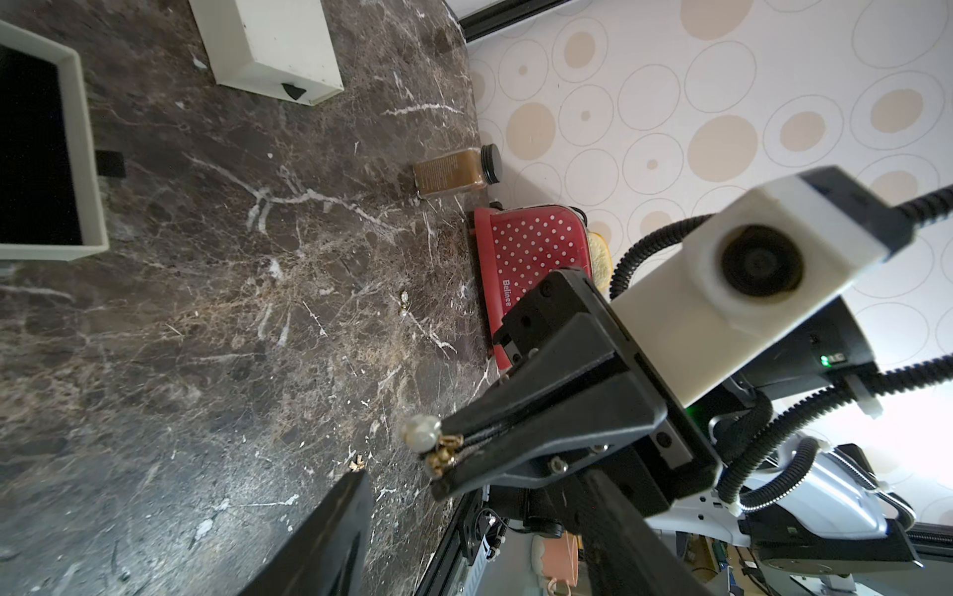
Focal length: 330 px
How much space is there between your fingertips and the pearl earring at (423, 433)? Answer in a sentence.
From the fingertips, the distance to the pearl earring at (423, 433) comes to 2.1 centimeters.

